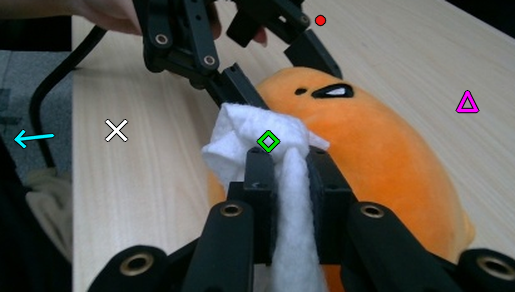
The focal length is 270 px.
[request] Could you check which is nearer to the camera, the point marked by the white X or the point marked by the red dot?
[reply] The point marked by the white X.
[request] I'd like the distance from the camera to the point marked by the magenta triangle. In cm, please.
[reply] 30.0 cm.
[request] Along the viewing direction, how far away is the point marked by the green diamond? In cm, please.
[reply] 9.7 cm.
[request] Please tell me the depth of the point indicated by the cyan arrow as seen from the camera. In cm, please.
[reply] 100.3 cm.
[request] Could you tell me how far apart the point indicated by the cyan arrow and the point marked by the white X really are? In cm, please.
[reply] 109.9 cm.
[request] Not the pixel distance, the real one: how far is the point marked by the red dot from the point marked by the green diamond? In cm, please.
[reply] 35.5 cm.
